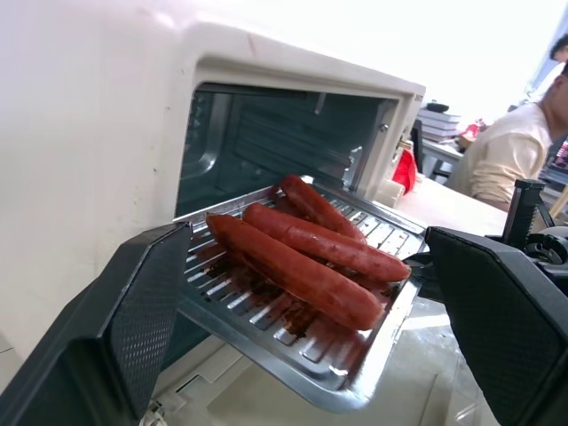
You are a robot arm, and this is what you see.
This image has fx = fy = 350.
Prompt: Distance of pixel x=140, y=17 from the lens (mm)?
Response: 97mm.

Prompt: distance from camera to pixel x=172, y=408 (mm)?
Response: 212mm.

Prompt: From the camera's point of view, which is nearer: pixel x=112, y=70 or pixel x=209, y=243?
Response: Pixel x=112, y=70.

Prompt: quick q: pixel x=146, y=21 under 50mm from the cam? (yes/no)
Response: No.

Prompt: So how far away from us is pixel x=163, y=59 in this picture (mm)?
Response: 102mm.

Prompt: Can you tell how far pixel x=274, y=332 is from the camera (mm)?
Response: 164mm.

Prompt: dist pixel x=172, y=408 to pixel x=146, y=21 (mm)?
Response: 211mm.

